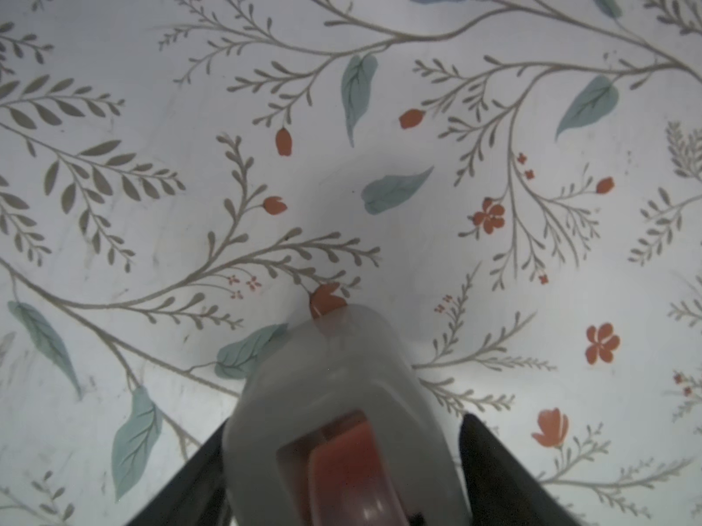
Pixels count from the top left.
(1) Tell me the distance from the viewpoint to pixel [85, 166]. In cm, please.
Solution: 10.9
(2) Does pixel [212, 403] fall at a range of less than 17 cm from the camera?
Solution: yes
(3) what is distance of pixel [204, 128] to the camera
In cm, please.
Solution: 11.2
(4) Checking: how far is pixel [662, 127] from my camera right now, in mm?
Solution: 127
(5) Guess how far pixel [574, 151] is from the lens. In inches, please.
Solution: 4.9
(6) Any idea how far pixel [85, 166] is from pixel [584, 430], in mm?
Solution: 222
